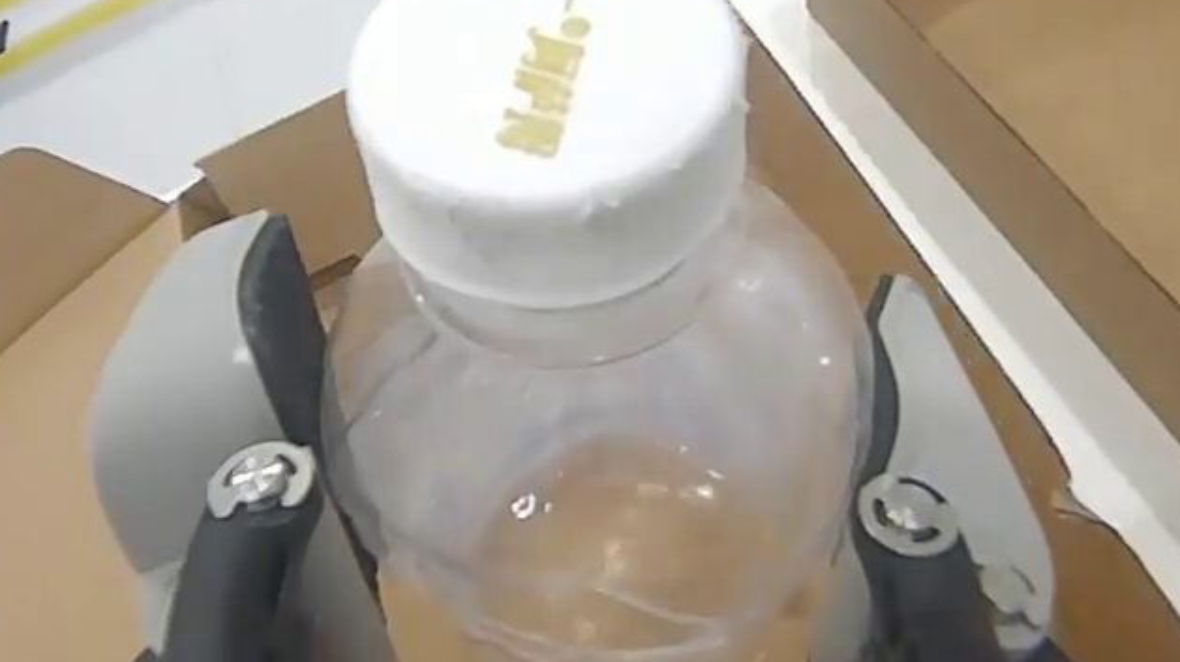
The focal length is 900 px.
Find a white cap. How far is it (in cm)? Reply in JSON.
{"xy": [544, 96], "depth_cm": 7.8}
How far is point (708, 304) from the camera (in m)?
0.10
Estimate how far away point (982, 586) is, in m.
0.09
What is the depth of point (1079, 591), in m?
0.23
